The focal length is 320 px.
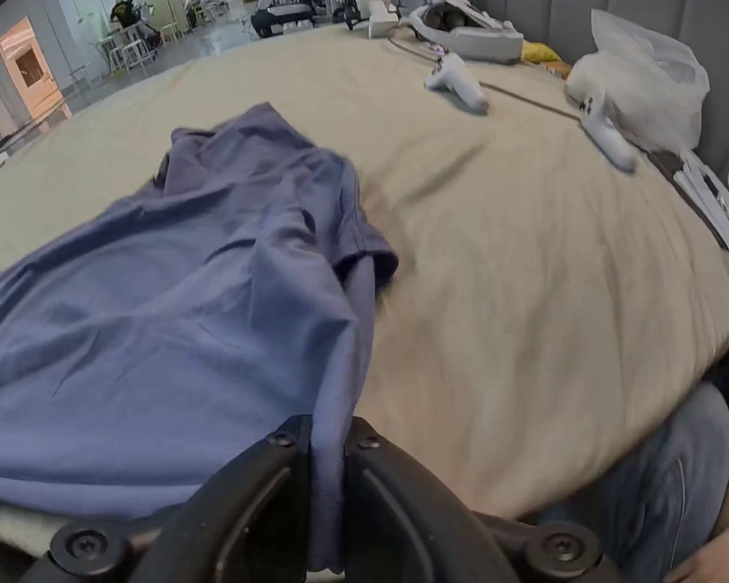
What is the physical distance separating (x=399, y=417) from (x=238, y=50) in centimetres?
98.4

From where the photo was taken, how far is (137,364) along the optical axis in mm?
157

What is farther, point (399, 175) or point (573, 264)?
point (399, 175)

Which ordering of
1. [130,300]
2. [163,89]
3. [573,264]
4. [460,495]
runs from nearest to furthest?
[460,495] < [130,300] < [573,264] < [163,89]

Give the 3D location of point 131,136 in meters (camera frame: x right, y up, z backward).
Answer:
(-0.380, 0.258, -0.391)

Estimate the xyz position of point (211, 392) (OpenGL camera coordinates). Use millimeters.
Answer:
(-80, -55, -151)

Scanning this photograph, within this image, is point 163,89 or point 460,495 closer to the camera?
point 460,495

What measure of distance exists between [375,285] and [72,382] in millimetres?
214

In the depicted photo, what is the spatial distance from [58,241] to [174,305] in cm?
17.8

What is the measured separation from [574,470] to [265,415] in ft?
0.545

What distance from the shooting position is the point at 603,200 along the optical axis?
9.80 inches

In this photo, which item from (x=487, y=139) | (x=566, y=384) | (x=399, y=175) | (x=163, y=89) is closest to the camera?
(x=566, y=384)

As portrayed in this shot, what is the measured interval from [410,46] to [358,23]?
30.8cm

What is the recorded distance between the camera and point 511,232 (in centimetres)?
22.7

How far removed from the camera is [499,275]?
204 millimetres

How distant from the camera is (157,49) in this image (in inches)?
151.84

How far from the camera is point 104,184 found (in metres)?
0.311

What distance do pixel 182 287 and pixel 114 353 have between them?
6.5 cm

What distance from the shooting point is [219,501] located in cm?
5.9

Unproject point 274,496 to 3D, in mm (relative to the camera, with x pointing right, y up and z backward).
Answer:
(-21, -53, -68)

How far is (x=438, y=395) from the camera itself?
0.528 ft

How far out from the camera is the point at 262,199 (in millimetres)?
222

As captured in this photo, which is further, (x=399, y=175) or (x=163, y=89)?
(x=163, y=89)
